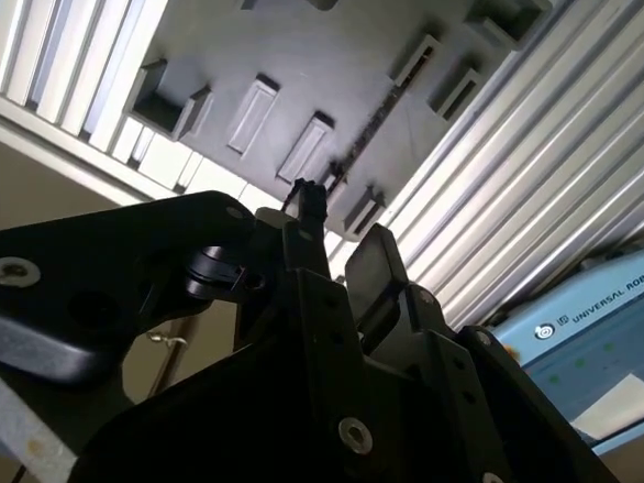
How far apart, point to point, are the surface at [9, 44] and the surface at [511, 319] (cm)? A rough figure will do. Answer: 44 cm.
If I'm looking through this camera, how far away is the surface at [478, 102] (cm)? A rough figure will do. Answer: 32 cm.
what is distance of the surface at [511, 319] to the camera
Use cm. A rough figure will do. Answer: 37 cm.
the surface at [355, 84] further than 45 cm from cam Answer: No.
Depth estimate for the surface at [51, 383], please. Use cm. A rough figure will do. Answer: 6 cm.
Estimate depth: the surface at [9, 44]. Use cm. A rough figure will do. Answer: 30 cm.
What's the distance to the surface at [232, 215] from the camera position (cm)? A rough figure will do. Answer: 10 cm.
